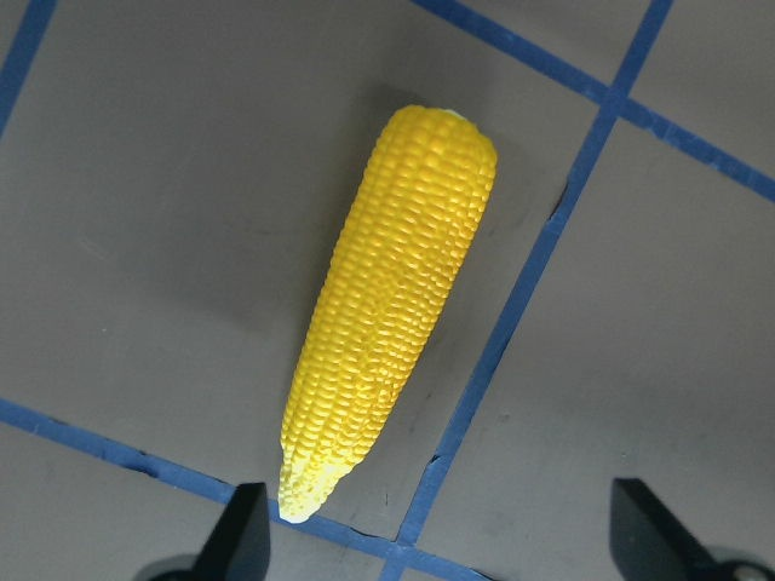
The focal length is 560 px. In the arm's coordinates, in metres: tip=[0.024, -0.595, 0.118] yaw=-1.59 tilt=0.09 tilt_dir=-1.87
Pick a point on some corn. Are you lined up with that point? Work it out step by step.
Corn: pixel (424, 193)
Going straight down, the gripper lands at: (399, 387)
Gap right in the picture: about 0.005 m
Gap up in the picture: about 0.088 m
Picture right, in the arm's axes = (cos(yaw), sin(yaw)) = (cos(-1.59), sin(-1.59)) = (-0.019, -1.000)
Picture up, in the arm's axes = (-sin(yaw), cos(yaw)) = (1.000, -0.019)
Move = gap right * picture right + gap up * picture up = 0.005 * (-0.019, -1.000) + 0.088 * (1.000, -0.019) = (0.088, -0.007) m
Goal = tip + move = (0.024, -0.595) + (0.088, -0.007) = (0.112, -0.602) m
Length of the move = sqrt(0.088^2 + (-0.007)^2) = 0.088 m
Lined up (within 0.02 m)? 0.088 >= 0.02, so no
